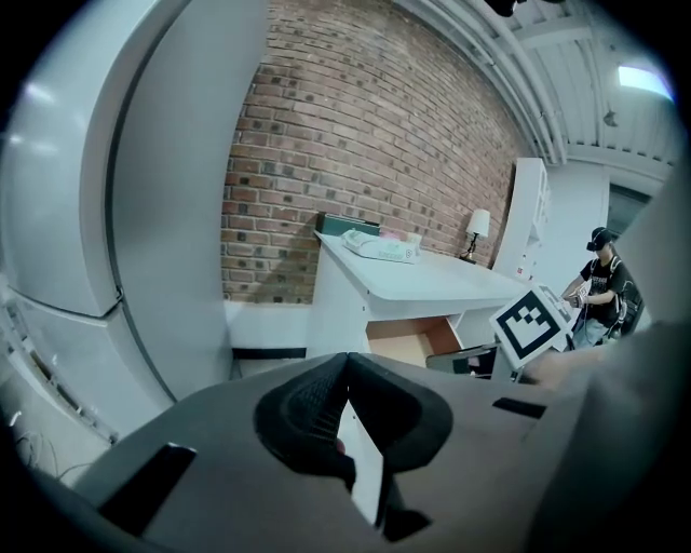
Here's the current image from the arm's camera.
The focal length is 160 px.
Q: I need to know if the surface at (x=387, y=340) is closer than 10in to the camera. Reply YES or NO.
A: NO
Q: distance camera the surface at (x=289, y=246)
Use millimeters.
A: 743mm
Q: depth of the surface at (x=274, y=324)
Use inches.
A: 32.9in
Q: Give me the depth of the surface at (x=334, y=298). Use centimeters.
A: 47.3cm
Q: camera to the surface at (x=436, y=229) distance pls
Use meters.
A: 1.028m
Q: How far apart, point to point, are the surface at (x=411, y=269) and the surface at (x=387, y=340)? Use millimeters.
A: 233mm
